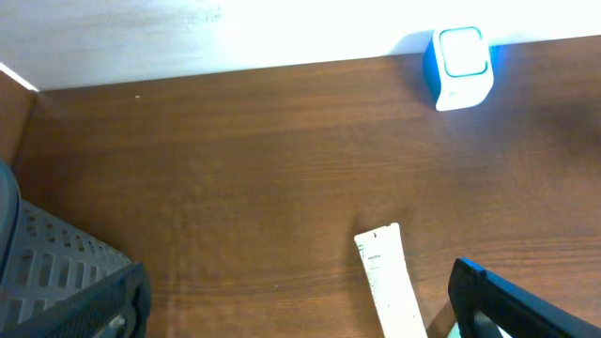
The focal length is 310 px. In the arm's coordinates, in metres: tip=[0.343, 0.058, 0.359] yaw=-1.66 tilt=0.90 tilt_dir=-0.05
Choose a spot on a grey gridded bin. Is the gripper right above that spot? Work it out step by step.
Grey gridded bin: pixel (54, 259)
Where the gripper would land: (313, 305)
Gap right in the picture ≈ -0.233 m
Gap up in the picture ≈ 0.030 m
Picture right, in the arm's axes = (cos(yaw), sin(yaw)) = (cos(-1.66), sin(-1.66)) = (-0.089, -0.996)
Picture up, in the arm's axes = (-sin(yaw), cos(yaw)) = (0.996, -0.089)
Move = gap right * picture right + gap up * picture up = -0.233 * (-0.089, -0.996) + 0.030 * (0.996, -0.089) = (0.051, 0.229) m
Goal = tip + move = (0.343, 0.058) + (0.051, 0.229) = (0.394, 0.287) m
Distance to move = sqrt(0.051^2 + 0.229^2) = 0.235 m
Lined up (within 0.02 m)? 0.235 >= 0.02, so no
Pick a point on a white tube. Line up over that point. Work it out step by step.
White tube: pixel (378, 242)
Where the gripper would land: (313, 305)
Gap right in the picture ≈ 0.096 m
Gap up in the picture ≈ 0.083 m
Picture right, in the arm's axes = (cos(yaw), sin(yaw)) = (cos(-1.66), sin(-1.66)) = (-0.089, -0.996)
Picture up, in the arm's axes = (-sin(yaw), cos(yaw)) = (0.996, -0.089)
Move = gap right * picture right + gap up * picture up = 0.096 * (-0.089, -0.996) + 0.083 * (0.996, -0.089) = (0.074, -0.103) m
Goal = tip + move = (0.343, 0.058) + (0.074, -0.103) = (0.417, -0.045) m
Distance to move = sqrt(0.074^2 + (-0.103)^2) = 0.127 m
Lined up already (within 0.02 m)? 0.127 >= 0.02, so no
